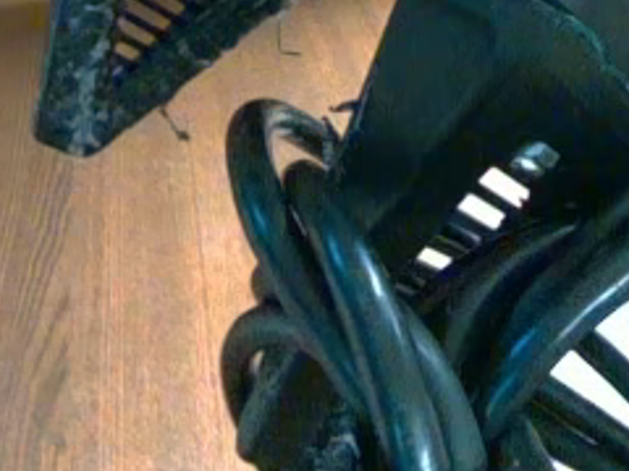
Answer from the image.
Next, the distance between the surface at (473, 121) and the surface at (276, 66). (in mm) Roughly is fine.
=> 602
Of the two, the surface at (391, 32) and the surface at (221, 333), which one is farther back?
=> surface at (221, 333)
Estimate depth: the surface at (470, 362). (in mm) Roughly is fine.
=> 94
